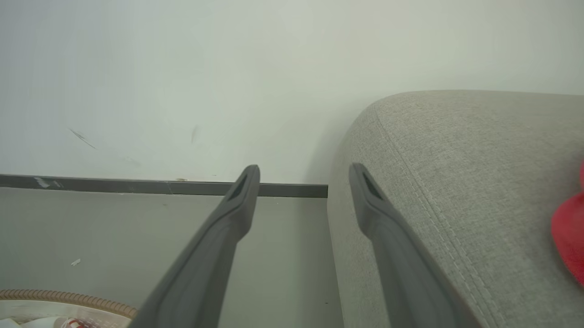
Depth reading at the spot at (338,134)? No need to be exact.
Estimated at 0.39 metres.
